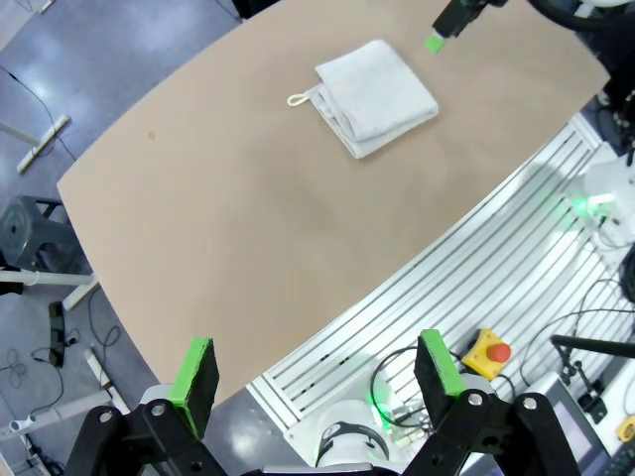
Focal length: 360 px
In this image, the depth of the spot at pixel (346,387) is roughly 697 mm.
The range from the camera to the spot at pixel (233,337) is 591 mm.
For the towel at (375,97) versus the spot at pixel (70,123), the deeper object is the spot at pixel (70,123).
